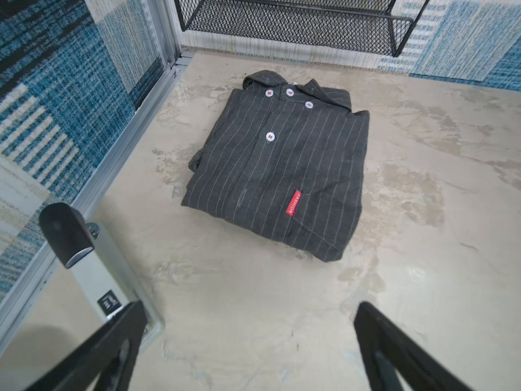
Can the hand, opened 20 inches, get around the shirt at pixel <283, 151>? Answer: yes
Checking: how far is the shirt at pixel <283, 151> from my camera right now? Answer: 27.5 centimetres
